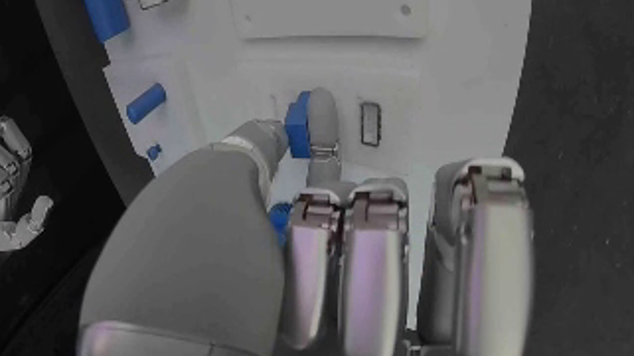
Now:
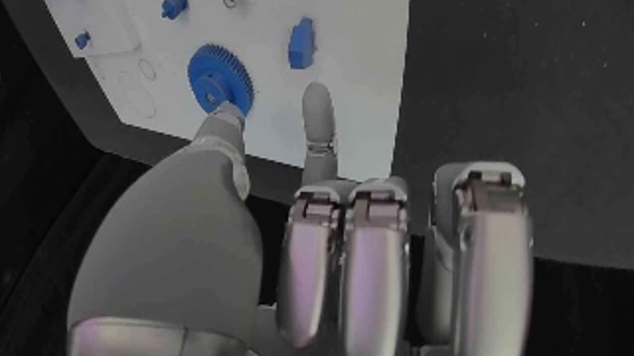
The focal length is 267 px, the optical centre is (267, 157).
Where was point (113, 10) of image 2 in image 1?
[195, 147]
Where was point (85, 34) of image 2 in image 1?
[157, 147]
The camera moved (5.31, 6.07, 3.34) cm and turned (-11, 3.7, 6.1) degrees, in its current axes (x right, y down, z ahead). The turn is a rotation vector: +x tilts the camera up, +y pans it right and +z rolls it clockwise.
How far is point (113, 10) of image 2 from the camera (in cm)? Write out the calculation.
In image 1: (195, 147)
Lens distortion: too large to triangulate
Depth by eye ≈ 20.6 cm
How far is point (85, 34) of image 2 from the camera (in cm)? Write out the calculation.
In image 1: (157, 147)
Lens distortion: too large to triangulate
Depth by eye ≈ 23.9 cm
